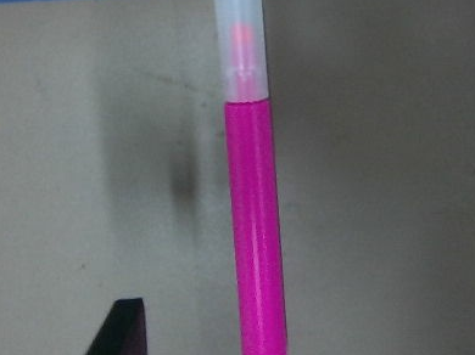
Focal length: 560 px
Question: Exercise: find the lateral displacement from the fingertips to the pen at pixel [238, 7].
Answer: Left 21 mm

